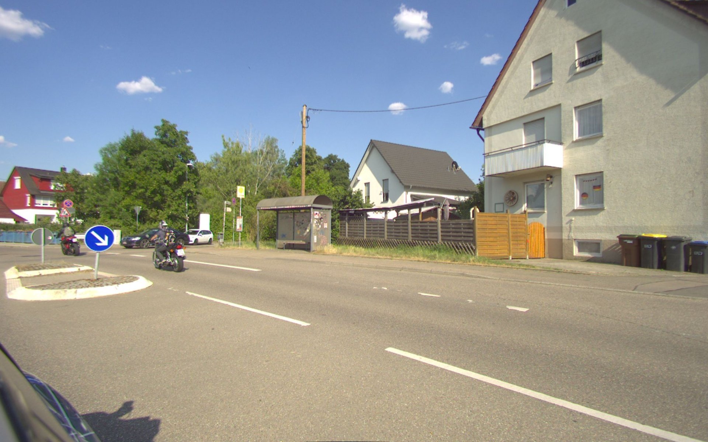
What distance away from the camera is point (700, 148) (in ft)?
36.9

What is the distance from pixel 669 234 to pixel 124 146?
4192 centimetres

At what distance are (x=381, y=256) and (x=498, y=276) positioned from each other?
19.8ft

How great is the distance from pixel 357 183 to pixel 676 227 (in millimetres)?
30195

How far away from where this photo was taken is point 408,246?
1730 cm

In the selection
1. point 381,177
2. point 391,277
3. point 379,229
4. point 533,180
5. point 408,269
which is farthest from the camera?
point 381,177

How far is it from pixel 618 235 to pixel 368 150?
2675 centimetres

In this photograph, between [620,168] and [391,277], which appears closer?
[391,277]

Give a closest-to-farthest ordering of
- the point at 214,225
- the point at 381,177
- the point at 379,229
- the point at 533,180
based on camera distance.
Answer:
1. the point at 533,180
2. the point at 379,229
3. the point at 381,177
4. the point at 214,225

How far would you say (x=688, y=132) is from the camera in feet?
37.7

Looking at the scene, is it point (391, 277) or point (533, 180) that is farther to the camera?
point (533, 180)

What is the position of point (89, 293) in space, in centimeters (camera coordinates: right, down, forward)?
(-551, 152, 782)

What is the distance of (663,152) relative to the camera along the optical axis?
1207 cm

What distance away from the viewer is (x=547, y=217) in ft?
52.1

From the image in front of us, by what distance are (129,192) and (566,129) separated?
36355 mm

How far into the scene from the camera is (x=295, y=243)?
19229 mm

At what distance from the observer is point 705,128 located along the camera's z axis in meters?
11.2

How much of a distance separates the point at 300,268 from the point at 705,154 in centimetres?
1311

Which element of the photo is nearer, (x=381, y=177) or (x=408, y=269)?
(x=408, y=269)

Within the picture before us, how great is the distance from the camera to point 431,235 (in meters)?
16.2

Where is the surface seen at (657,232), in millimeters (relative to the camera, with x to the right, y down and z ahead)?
(10235, 407, 12202)

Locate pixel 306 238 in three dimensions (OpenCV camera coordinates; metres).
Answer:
(-2.17, 0.94, 19.26)

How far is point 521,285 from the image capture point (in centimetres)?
895
